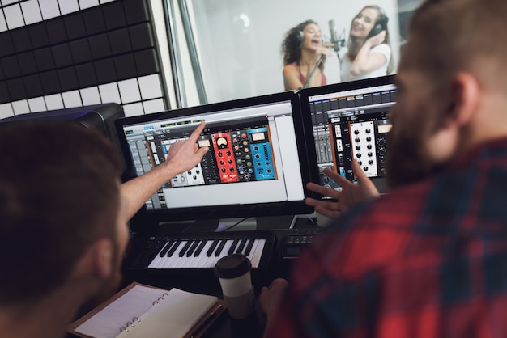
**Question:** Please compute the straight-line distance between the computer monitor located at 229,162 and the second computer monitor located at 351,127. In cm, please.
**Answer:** approximately 37 centimeters

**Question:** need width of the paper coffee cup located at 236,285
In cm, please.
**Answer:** approximately 7 centimeters

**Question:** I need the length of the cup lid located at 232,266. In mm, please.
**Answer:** approximately 89 millimeters

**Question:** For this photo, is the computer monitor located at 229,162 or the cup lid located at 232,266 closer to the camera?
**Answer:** the cup lid

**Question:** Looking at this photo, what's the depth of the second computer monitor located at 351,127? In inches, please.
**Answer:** approximately 50 inches

